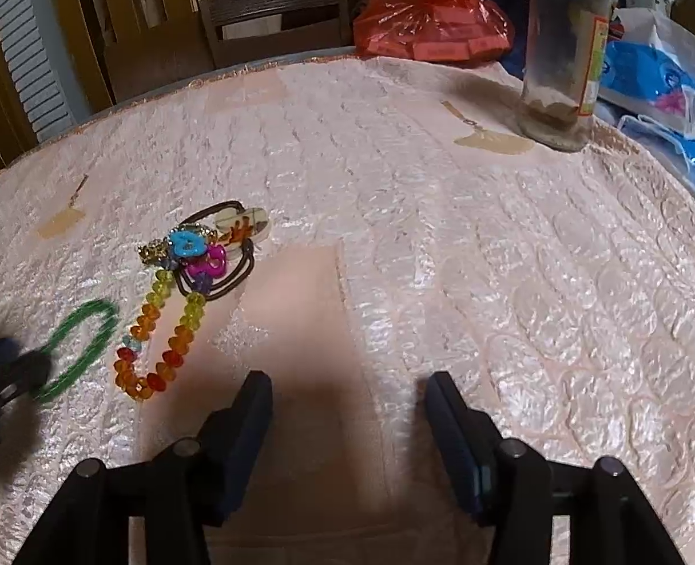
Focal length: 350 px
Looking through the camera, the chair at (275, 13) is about 71.4 centimeters away.
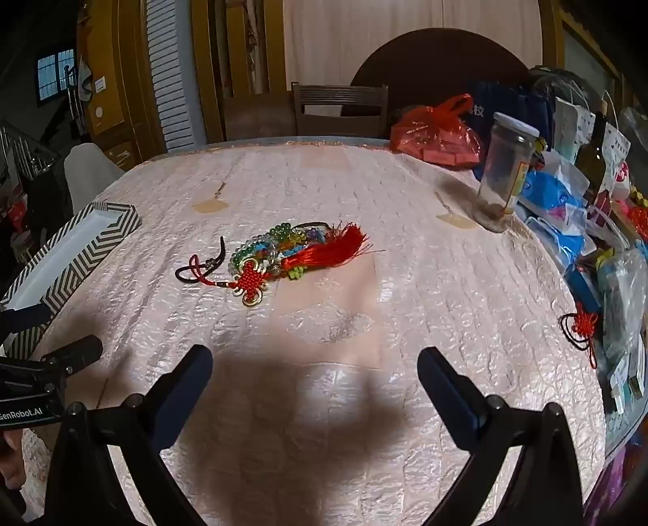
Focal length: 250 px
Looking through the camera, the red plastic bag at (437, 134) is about 43.4 centimeters away.
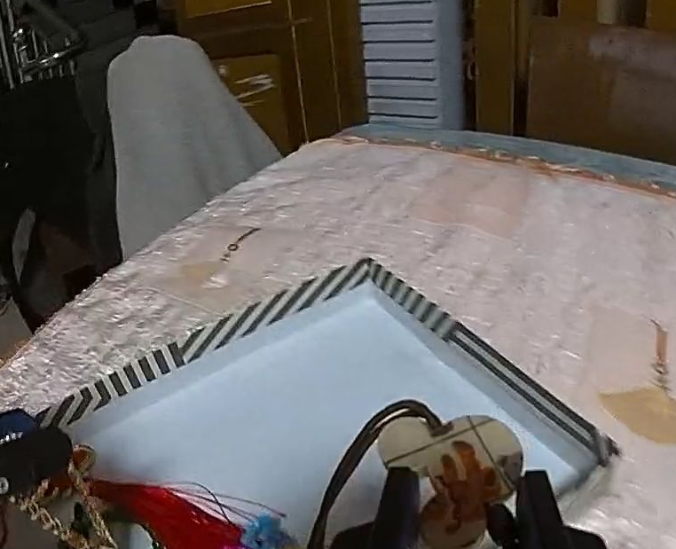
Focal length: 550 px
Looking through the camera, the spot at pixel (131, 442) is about 32.3 centimeters away.
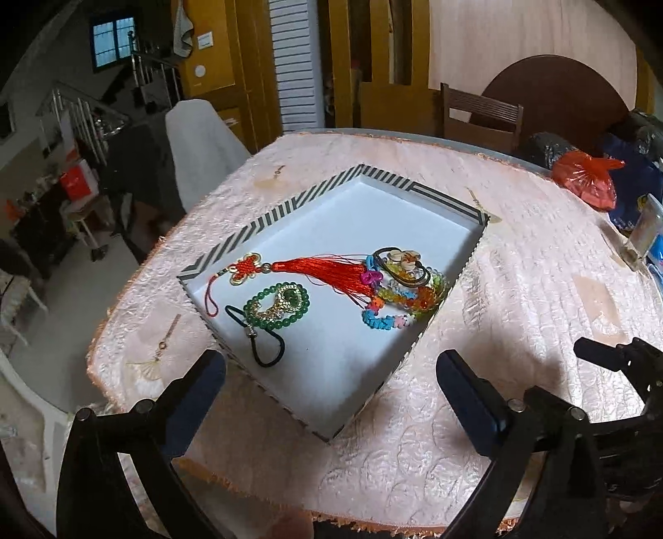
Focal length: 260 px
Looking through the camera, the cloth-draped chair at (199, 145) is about 74.7 centimeters away.
